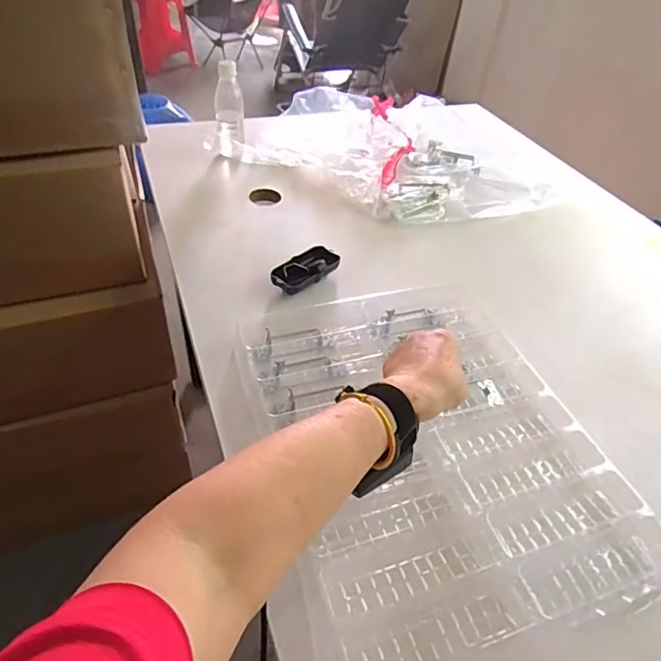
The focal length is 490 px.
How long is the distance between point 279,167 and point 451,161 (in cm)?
35.4

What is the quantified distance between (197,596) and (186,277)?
519mm

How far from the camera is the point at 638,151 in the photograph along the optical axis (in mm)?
1693

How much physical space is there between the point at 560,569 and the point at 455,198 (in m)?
0.664

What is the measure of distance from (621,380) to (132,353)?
780mm

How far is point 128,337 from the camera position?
85.3 cm

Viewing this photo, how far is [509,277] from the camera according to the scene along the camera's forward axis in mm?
823

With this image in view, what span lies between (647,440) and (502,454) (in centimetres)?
19.6

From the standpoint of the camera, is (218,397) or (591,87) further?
(591,87)

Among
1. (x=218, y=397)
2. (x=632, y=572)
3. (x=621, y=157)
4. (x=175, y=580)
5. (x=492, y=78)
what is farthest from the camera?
(x=492, y=78)

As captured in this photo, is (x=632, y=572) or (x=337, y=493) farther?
(x=632, y=572)

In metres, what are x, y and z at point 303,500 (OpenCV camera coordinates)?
(-0.017, 0.112, 0.324)

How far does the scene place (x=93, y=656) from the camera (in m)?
0.205

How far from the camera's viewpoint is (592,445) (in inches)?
20.85

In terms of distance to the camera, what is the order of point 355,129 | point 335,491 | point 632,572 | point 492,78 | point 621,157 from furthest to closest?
1. point 492,78
2. point 621,157
3. point 355,129
4. point 632,572
5. point 335,491

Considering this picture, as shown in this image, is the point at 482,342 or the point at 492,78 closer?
the point at 482,342

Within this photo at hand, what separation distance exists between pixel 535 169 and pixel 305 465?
0.928 meters

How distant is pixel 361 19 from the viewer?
2.179 metres

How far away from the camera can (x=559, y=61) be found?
5.875ft

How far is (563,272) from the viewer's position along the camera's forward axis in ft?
2.742

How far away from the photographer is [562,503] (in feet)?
1.658

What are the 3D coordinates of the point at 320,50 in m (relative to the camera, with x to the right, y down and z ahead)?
(-0.048, -1.348, 2.367)

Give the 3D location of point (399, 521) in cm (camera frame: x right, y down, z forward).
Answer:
(6.8, 18.7, 48.1)
